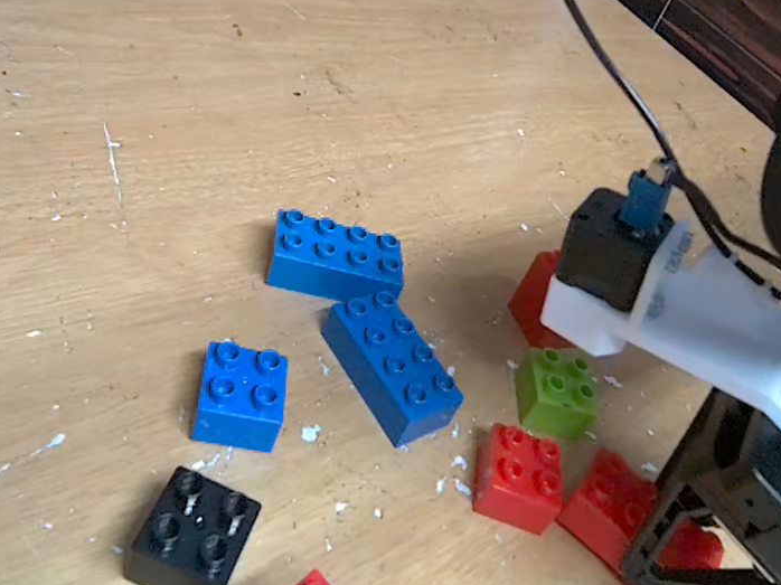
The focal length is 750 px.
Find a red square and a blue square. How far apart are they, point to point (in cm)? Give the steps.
Red square: pixel (520, 459), depth ≈ 31.0 cm
Blue square: pixel (245, 375), depth ≈ 28.5 cm
Gap across the image ≈ 11.4 cm
Depth gap = 31.0 − 28.5 = 2.5 cm
Straight-line distance = √(gap across the image² + depth gap²) = √(11.4² + 2.5²) = 11.7 cm
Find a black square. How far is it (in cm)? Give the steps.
Location: (185, 552)
Edges: (146, 518), (237, 560)
Span in pixels = √((237 − 146)² + (560 − 518)²) = 100 px
Physical span ≈ 3.1 cm
Distance from the camera = focal length × physical span ÷ span in pixels = 750 × 3.1 ÷ 100 = 23.2 cm
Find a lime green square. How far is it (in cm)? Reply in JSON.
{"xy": [558, 394], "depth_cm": 34.2}
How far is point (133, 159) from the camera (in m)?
0.375
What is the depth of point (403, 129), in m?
0.491
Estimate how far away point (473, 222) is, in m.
0.450
